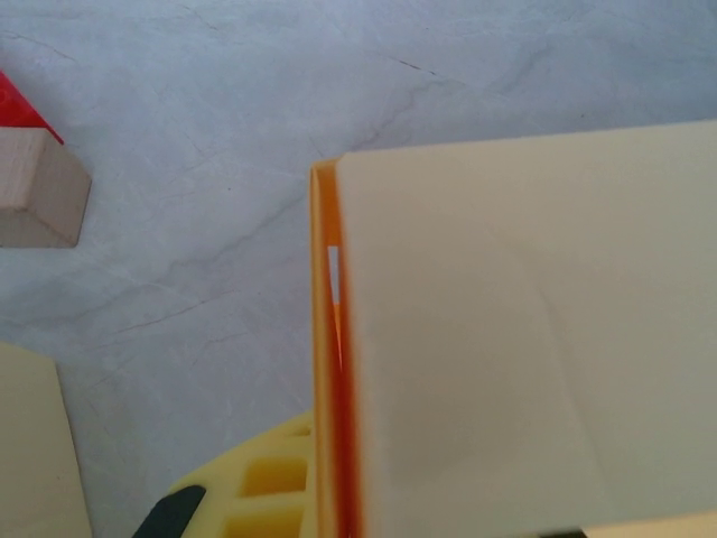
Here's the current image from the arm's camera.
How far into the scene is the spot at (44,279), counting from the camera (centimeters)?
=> 15.4 centimeters
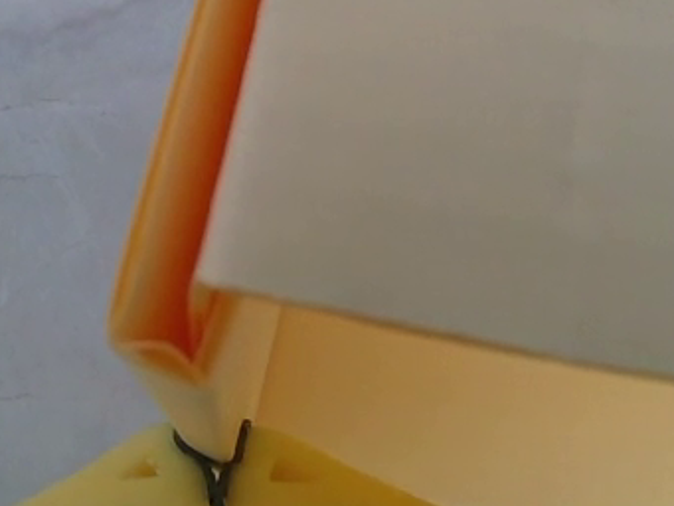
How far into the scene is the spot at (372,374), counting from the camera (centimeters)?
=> 13.8 centimeters
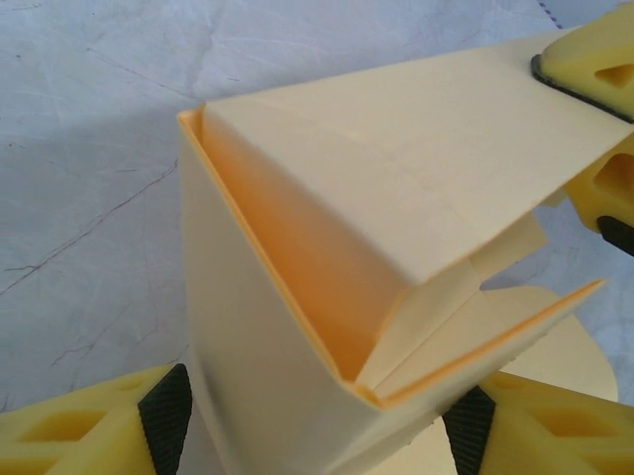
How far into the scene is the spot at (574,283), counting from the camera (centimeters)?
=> 25.6 centimeters
